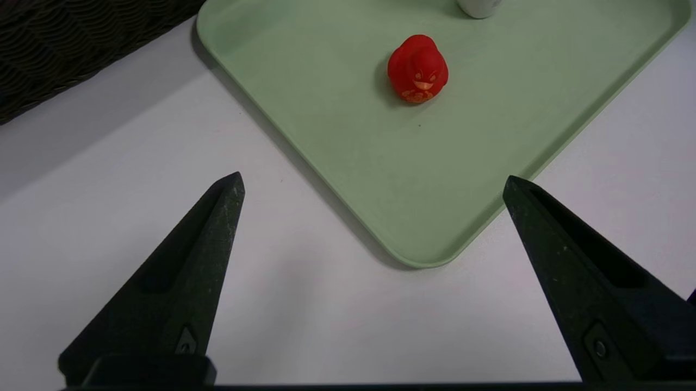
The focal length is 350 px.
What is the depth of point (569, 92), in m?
0.294
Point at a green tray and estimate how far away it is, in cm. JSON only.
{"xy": [490, 140], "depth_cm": 27.4}
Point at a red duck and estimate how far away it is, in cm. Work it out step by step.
Pixel: (417, 69)
Opposite edges: (400, 44), (433, 96)
Span in pixels = sqrt((433 - 400)**2 + (96 - 44)**2) = 62 px
Real span ~ 4.6 cm
Distance from the camera = focal length * real span / span in pixels = 350 * 4.6 / 62 = 26.0 cm
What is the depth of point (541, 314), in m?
0.242
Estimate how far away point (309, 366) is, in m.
0.220
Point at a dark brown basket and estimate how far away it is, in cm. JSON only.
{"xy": [48, 48], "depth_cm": 21.0}
